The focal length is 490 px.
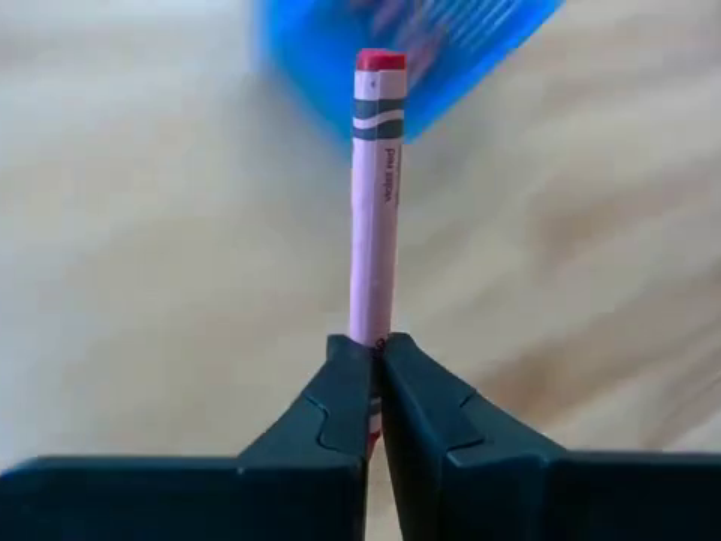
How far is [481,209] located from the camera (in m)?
0.302

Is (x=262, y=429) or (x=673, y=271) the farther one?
(x=673, y=271)

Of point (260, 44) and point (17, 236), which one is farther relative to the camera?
point (260, 44)

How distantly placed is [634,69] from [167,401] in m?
0.403

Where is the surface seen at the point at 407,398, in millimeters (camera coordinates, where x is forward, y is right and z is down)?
(76, 7, 20)

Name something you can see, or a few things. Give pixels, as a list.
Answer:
- pink crayon [373, 196]

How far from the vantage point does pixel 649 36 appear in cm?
40.1

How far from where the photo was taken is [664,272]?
34.2 cm

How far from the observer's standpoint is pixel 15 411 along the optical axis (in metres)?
0.193

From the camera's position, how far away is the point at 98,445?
0.201 metres

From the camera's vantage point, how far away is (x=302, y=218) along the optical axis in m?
0.259

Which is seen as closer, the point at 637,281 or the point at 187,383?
the point at 187,383

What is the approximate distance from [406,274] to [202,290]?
0.362 ft

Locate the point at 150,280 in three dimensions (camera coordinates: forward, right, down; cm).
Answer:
(22.5, -10.0, 0.5)

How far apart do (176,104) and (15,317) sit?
0.130 m

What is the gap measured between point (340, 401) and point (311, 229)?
0.634 ft

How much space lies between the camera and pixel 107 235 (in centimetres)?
22.2

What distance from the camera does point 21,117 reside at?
22.1 centimetres
